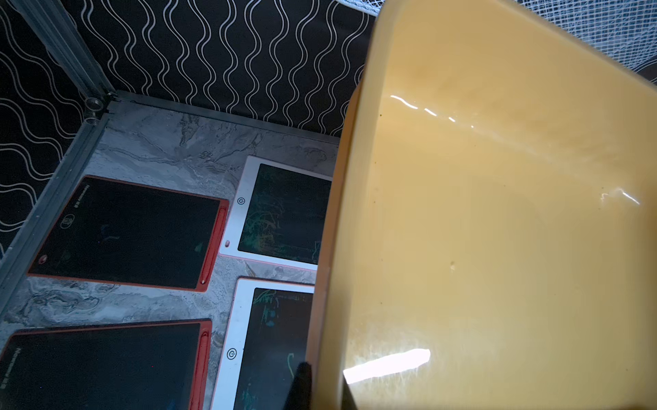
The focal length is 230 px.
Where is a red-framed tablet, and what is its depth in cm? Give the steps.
Location: (131, 234)
Edges: (120, 283), (138, 184)
Size in the image = √((138 − 120)² + (283 − 184)²) = 101 px
True size ≈ 14.2 cm
Depth = focal length × true size ÷ size in the image = 230 × 14.2 ÷ 101 = 32.3 cm
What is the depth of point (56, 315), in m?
0.291
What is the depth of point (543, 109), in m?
0.154
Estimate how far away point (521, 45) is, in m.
0.118
